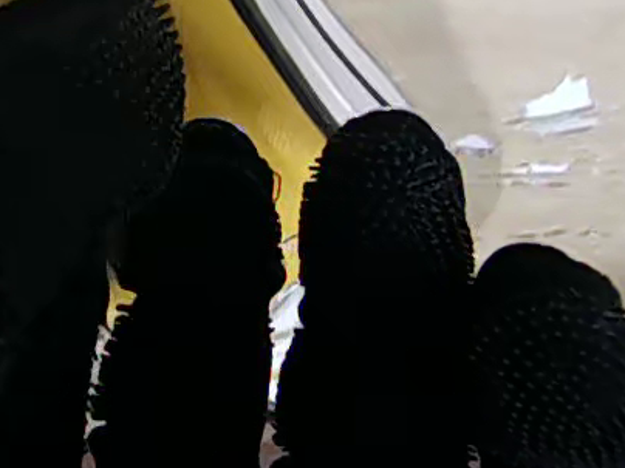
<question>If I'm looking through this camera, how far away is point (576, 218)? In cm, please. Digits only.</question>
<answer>27.0</answer>
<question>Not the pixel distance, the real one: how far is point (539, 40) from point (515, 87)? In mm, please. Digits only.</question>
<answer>18</answer>
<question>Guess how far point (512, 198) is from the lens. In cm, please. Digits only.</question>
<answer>25.6</answer>
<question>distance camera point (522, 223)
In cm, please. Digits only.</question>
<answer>27.2</answer>
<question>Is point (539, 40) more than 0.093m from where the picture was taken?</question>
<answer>Yes.</answer>
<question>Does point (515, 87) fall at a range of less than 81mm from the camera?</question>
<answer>No.</answer>
